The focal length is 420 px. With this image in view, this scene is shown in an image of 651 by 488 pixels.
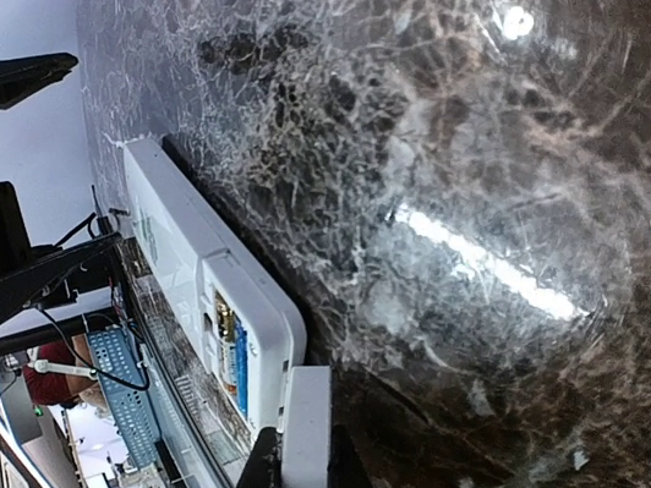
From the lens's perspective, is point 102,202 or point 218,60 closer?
point 218,60

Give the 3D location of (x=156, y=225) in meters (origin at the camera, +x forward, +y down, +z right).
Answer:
(0.146, -0.007, -0.062)

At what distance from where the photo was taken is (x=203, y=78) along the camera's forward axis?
0.397 ft

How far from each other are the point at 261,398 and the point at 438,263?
0.068 meters

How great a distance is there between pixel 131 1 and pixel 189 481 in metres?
0.684

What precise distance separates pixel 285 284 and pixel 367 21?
0.068 metres

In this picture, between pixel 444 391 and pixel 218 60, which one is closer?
pixel 444 391

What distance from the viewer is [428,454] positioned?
76mm

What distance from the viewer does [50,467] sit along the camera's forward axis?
323.1 centimetres

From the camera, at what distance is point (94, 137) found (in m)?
0.468

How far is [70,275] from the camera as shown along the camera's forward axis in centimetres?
52.3

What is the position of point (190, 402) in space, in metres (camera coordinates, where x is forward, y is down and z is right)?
(0.307, 0.128, -0.106)

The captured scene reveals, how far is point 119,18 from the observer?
21.7cm

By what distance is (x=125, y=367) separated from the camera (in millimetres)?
736

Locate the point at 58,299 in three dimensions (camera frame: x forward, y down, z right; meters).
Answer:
(0.494, 0.079, -0.367)

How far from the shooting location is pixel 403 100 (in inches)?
2.36

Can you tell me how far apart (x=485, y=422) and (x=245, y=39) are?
98mm

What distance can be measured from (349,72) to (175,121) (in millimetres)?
110

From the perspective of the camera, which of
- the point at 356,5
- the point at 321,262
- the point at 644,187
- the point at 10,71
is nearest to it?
the point at 644,187

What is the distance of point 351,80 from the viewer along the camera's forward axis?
6.8 cm

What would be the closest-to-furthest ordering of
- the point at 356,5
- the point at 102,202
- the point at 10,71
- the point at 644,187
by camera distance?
the point at 644,187 < the point at 356,5 < the point at 10,71 < the point at 102,202

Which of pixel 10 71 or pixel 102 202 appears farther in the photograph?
pixel 102 202
